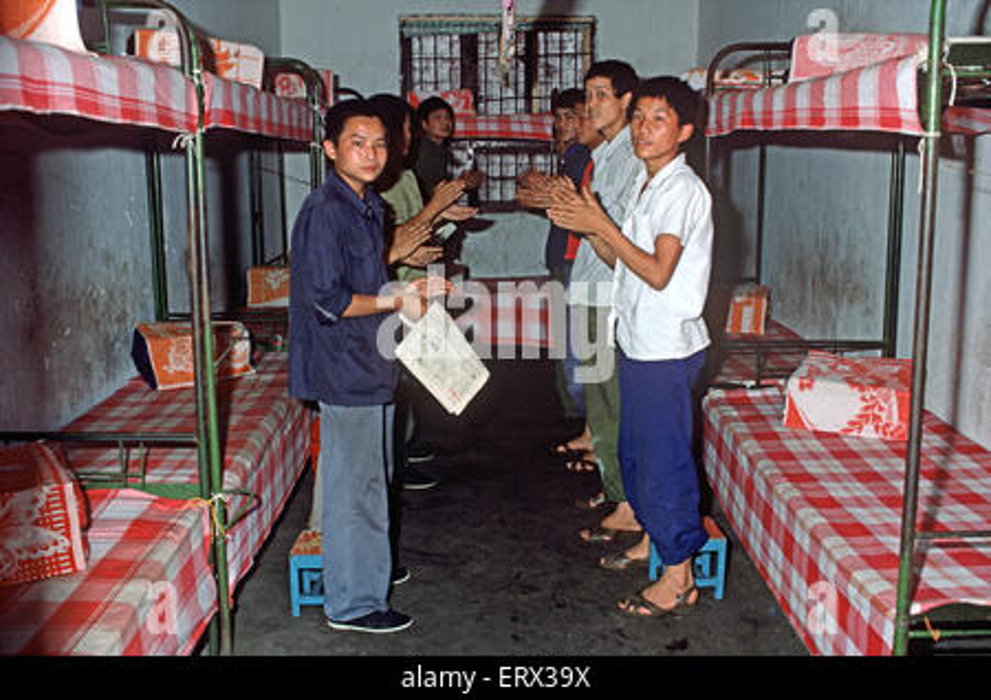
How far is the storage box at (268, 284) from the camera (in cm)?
591.8
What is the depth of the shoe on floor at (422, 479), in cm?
460.2
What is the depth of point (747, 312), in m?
5.406
